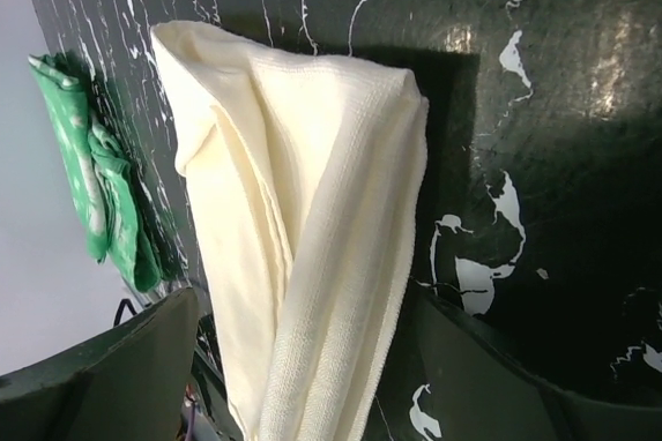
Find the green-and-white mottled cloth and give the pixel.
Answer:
(97, 191)
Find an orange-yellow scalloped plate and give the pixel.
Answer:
orange-yellow scalloped plate not visible
